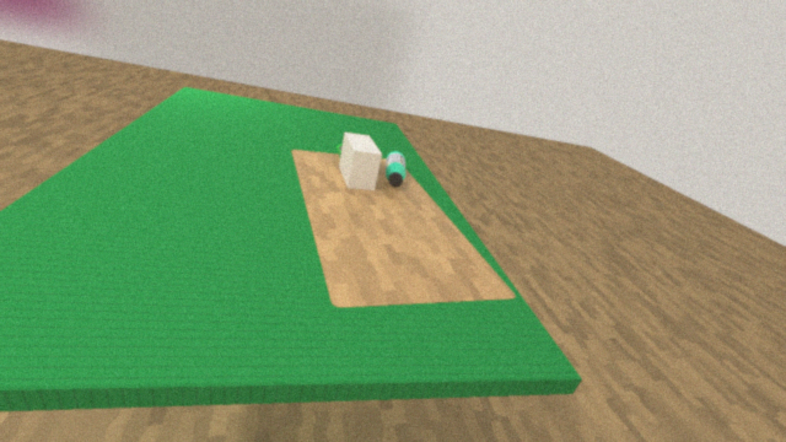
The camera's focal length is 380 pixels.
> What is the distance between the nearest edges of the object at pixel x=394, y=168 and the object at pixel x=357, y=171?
3.1 cm
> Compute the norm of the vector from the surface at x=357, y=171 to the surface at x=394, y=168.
9.6 cm
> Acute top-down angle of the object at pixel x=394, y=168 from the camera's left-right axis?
90°
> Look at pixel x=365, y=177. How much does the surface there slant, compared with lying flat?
90°
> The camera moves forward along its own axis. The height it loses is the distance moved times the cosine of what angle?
63°
